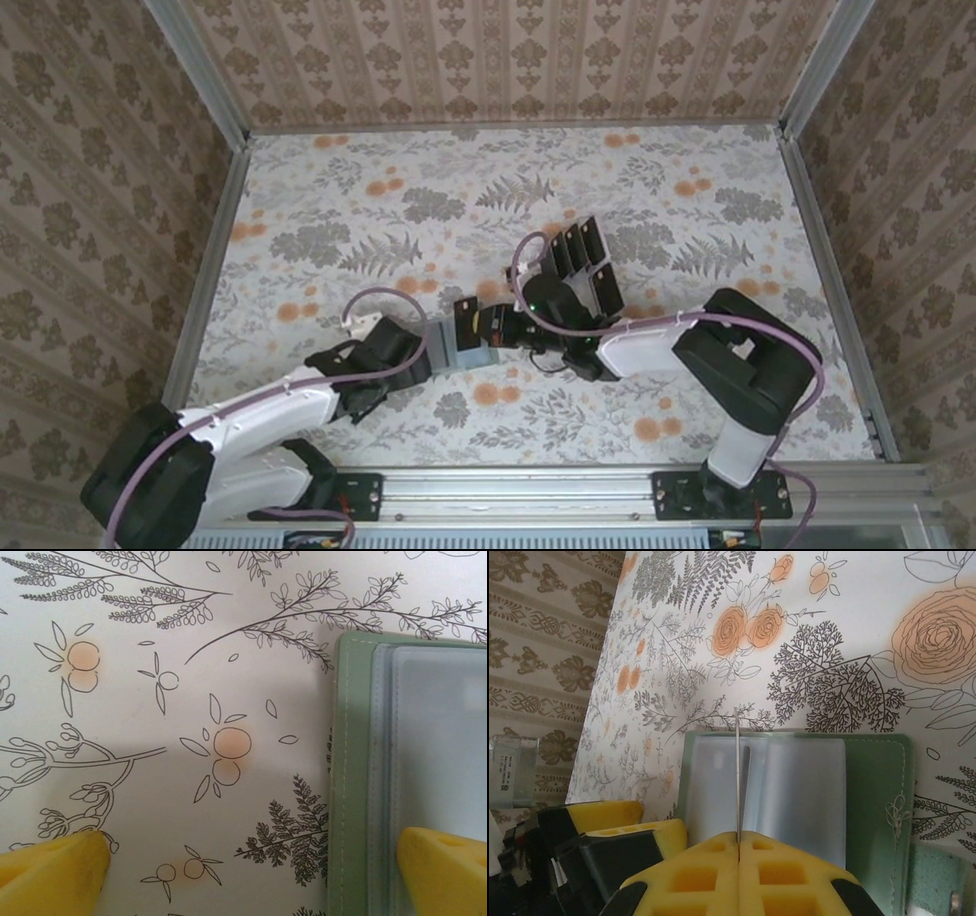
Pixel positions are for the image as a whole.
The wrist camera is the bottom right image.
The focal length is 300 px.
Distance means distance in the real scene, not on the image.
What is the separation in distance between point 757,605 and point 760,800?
0.132 metres

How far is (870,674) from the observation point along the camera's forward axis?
13.5cm

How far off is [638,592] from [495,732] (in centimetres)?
34.2

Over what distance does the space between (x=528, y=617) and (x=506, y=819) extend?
0.350 metres

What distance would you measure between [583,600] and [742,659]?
467 mm

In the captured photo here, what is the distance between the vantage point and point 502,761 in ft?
0.547

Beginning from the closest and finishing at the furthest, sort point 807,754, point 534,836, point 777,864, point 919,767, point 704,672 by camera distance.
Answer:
point 777,864 < point 919,767 < point 807,754 < point 534,836 < point 704,672

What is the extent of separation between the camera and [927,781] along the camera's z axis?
0.364ft

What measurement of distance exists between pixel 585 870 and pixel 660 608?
0.282 meters

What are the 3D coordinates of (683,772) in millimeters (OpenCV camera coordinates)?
(-37, 28, 219)

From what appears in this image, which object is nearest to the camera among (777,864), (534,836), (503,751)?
(777,864)

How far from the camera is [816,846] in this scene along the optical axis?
131mm

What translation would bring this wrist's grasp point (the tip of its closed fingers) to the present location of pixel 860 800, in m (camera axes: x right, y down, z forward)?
(0.053, -0.007, 0.035)

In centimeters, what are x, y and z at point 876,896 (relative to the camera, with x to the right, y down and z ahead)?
(5.6, 6.4, 11.5)

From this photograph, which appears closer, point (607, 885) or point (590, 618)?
point (607, 885)

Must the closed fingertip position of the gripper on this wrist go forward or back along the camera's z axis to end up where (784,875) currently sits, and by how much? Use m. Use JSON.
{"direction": "back", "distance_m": 0.022}

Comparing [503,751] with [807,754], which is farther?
[503,751]

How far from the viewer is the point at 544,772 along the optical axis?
549 millimetres

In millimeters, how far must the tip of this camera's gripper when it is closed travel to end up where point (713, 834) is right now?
97

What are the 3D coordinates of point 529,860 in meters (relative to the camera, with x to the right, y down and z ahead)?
(-0.129, 0.080, 0.185)

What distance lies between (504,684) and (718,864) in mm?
574

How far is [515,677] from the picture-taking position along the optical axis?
494 millimetres

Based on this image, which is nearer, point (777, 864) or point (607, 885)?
point (777, 864)

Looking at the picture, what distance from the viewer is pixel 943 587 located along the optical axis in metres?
0.118

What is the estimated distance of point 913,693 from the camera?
0.394 ft

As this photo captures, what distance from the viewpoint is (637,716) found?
332 millimetres

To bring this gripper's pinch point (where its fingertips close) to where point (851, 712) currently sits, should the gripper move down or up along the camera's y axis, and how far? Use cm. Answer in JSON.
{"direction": "up", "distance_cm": 4.5}
